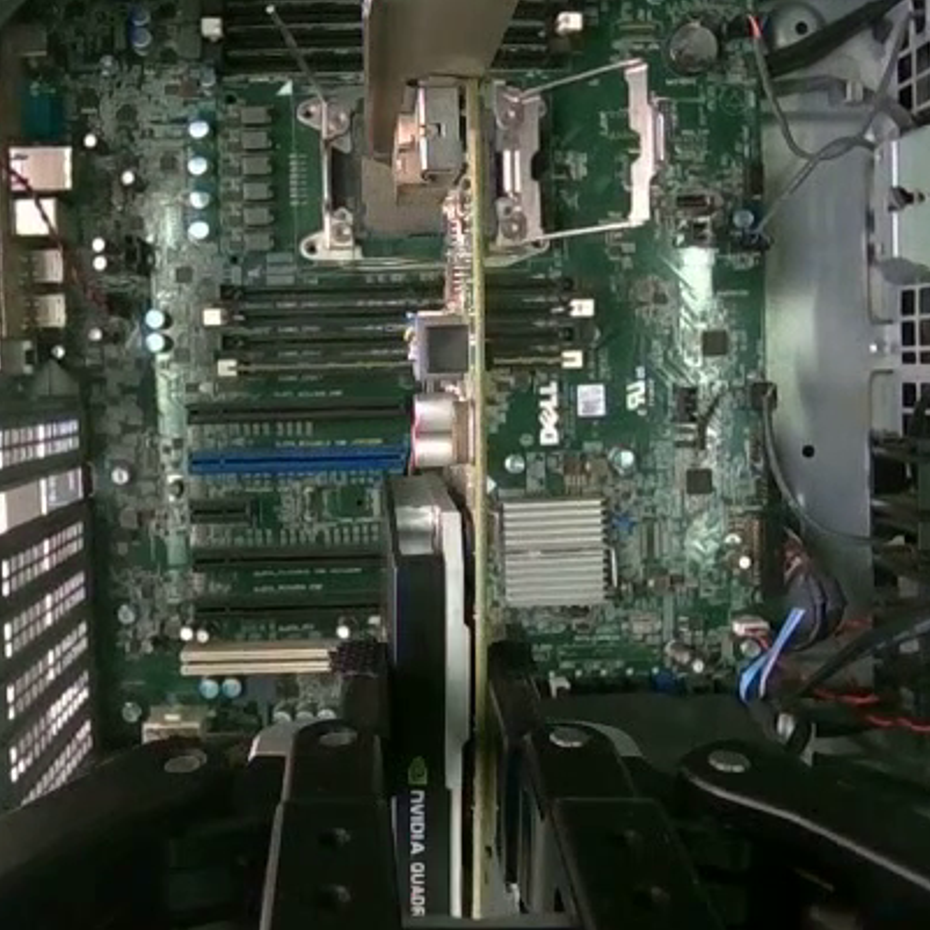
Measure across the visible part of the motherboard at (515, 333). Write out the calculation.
Physical size ≈ 29.4 cm
Endpoints: (64, 360), (761, 319)
Apparent size = sqrt((761 - 64)^2 + (360 - 319)^2) = 698 px
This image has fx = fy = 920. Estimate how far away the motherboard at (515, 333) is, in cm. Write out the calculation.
Distance = focal length * physical size / apparent size = 920 * 29.4 / 698 = 38.8 cm
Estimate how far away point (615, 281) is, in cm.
38.5
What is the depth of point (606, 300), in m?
0.385
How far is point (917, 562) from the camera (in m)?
0.323
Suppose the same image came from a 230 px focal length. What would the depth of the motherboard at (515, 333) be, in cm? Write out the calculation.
Distance = focal length * physical size / apparent size = 230 * 29.4 / 698 = 9.7 cm
